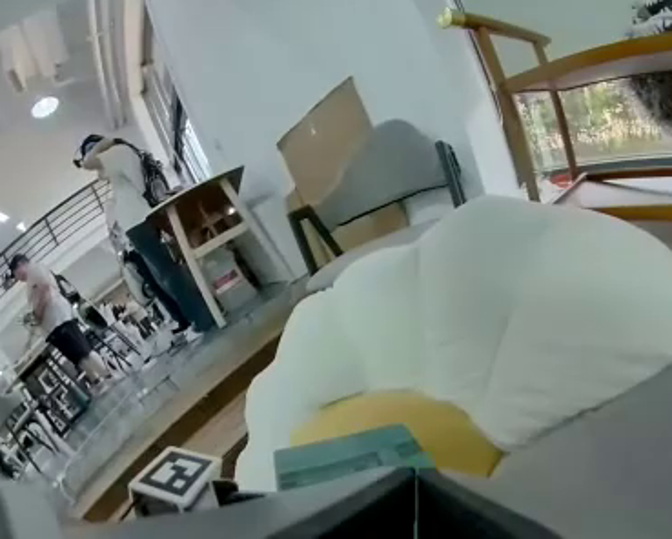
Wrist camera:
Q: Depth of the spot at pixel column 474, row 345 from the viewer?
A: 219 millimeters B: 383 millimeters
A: B
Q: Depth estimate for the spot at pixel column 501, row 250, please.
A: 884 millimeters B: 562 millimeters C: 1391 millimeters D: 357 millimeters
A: D
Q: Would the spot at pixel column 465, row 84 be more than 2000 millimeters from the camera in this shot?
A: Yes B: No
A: B
